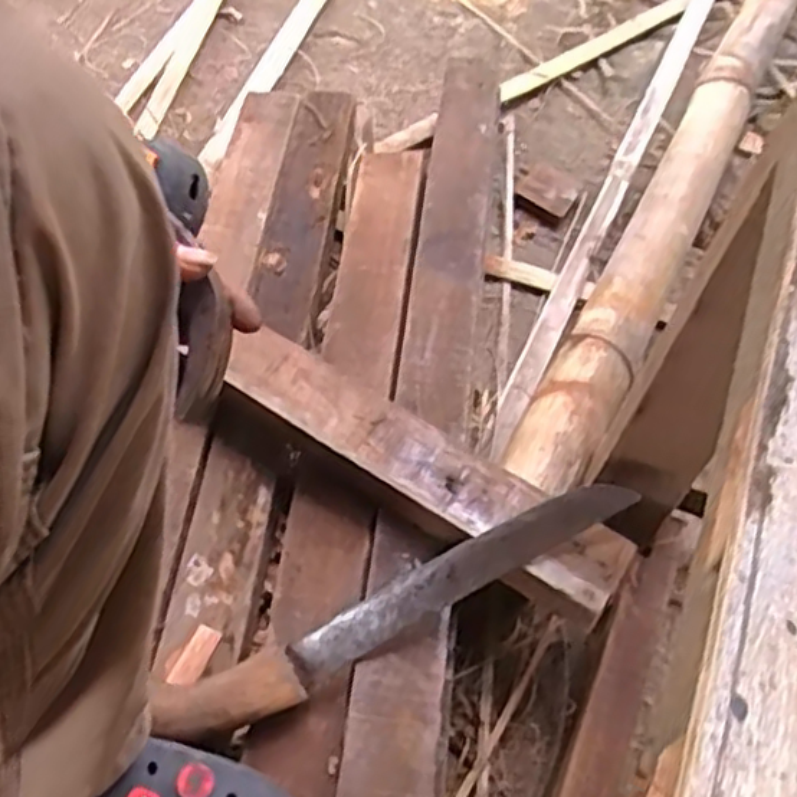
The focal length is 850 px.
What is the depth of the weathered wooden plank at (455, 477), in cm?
59.8
